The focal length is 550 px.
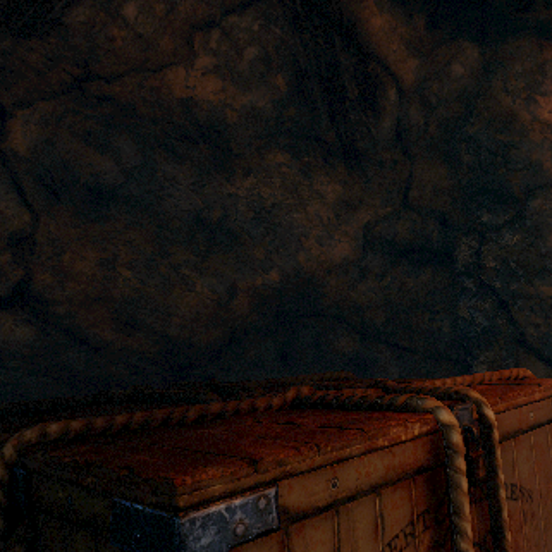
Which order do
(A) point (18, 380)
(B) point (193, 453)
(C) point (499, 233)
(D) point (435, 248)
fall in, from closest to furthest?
1. (B) point (193, 453)
2. (A) point (18, 380)
3. (C) point (499, 233)
4. (D) point (435, 248)

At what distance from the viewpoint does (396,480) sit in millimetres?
1515

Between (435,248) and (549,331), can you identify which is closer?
(549,331)

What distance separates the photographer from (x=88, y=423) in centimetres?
176

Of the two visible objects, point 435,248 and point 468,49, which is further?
point 435,248

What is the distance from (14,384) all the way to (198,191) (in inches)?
93.1

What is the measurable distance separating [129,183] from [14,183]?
1.10 meters

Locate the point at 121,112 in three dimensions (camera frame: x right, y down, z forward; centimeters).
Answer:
(-142, -156, 527)

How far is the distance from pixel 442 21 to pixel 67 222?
4218mm

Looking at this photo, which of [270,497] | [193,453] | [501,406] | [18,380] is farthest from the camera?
[18,380]

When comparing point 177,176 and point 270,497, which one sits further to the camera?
point 177,176

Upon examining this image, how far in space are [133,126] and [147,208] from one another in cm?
80

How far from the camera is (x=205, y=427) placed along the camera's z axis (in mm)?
1761

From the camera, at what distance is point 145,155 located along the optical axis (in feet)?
18.3

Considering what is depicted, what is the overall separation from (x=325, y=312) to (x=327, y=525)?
499 cm

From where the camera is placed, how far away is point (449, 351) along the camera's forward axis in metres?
6.20

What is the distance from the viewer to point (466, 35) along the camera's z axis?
18.2ft

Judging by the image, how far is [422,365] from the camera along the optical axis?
6250 mm

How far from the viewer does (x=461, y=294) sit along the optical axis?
6.29 metres

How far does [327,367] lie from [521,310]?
7.46 ft

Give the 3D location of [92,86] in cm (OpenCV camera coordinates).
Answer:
(-158, -167, 490)

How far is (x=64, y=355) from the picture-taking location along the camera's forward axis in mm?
4982

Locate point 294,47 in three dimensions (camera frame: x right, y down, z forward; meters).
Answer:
(0.20, -2.25, 5.23)
